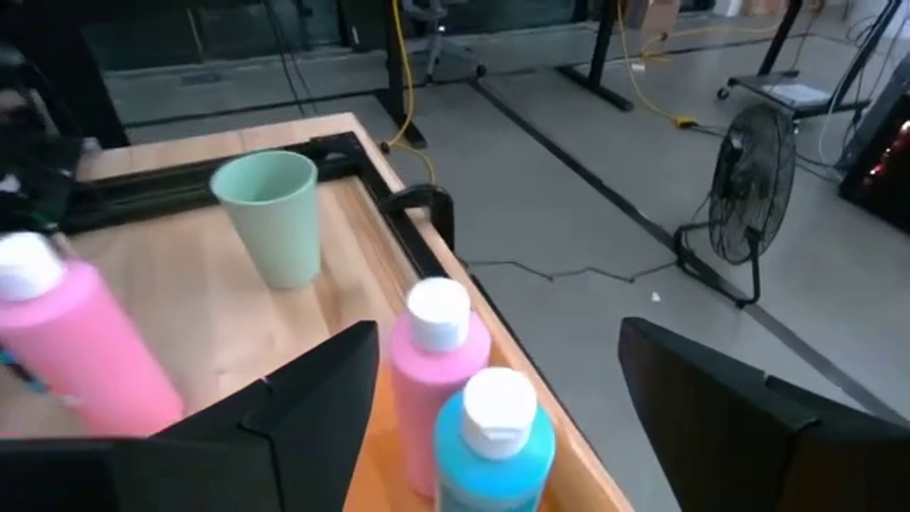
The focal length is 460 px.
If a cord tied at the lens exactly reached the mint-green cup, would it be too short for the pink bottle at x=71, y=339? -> no
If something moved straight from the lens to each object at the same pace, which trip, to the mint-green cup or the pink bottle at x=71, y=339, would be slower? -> the mint-green cup
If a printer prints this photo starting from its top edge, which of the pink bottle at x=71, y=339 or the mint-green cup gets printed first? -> the mint-green cup
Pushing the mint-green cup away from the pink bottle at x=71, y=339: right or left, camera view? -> right
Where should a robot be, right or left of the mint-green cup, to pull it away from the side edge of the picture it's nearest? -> right
